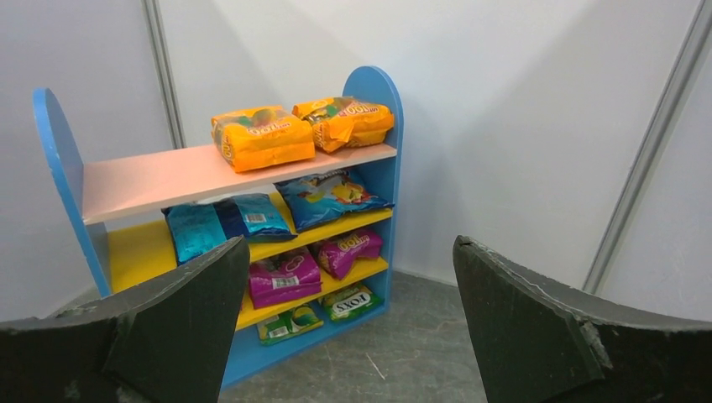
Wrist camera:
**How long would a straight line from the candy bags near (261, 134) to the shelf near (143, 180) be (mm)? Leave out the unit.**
184

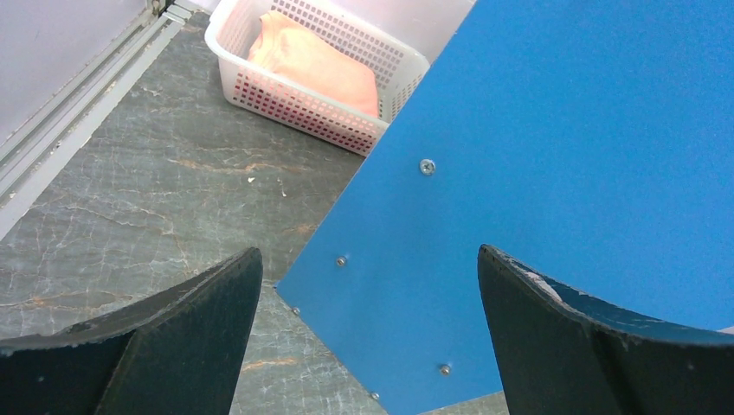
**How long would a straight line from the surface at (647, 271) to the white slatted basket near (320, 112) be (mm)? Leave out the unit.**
450

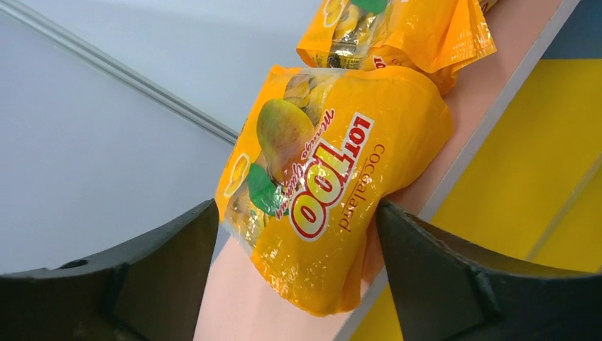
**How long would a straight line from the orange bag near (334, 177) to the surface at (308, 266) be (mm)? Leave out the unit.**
43

